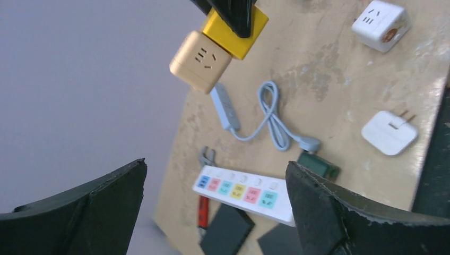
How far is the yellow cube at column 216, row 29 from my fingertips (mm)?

Something like 176 mm.

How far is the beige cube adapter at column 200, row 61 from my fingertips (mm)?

Something like 160 mm.

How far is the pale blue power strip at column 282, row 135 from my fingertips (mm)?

Something like 365 mm.

